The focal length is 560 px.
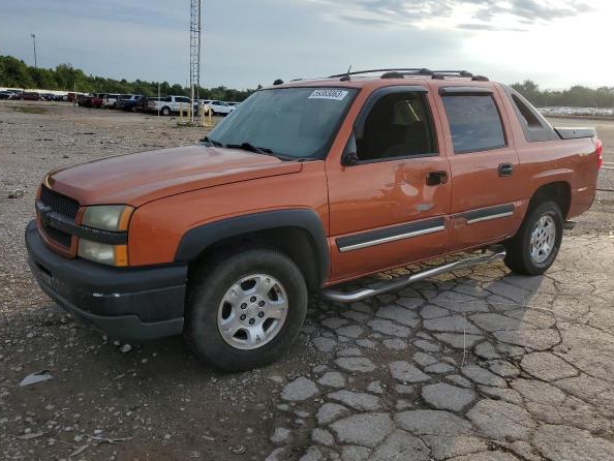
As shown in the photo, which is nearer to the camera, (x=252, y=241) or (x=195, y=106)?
(x=252, y=241)

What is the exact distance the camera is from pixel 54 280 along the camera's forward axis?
3221 millimetres

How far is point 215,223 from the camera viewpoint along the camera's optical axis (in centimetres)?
310

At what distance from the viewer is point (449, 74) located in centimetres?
485

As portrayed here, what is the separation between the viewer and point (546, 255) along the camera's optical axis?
5.41m

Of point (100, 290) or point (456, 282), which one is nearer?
point (100, 290)

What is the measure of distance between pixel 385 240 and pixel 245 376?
134 cm

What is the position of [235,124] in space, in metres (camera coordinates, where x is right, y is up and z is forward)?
(-0.58, 0.86, 4.54)

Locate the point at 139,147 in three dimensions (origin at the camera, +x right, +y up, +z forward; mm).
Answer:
(-4721, 2340, 15792)

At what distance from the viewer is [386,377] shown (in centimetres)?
342

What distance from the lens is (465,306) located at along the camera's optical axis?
15.0 feet

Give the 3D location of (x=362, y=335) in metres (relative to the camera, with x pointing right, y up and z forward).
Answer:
(0.39, -0.75, 4.01)

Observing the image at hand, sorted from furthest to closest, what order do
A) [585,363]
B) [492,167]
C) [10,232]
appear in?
[10,232] > [492,167] > [585,363]

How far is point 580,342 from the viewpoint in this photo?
12.9ft

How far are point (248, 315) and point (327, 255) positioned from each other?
63cm

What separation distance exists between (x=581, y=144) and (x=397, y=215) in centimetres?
264

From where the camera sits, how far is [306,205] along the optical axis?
3453mm

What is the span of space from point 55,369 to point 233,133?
2105mm

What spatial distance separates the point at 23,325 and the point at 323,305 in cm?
222

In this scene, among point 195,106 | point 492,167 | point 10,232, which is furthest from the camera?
point 195,106

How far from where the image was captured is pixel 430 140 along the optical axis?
426 cm

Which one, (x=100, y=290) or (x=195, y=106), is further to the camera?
(x=195, y=106)

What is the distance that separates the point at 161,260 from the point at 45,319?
162cm
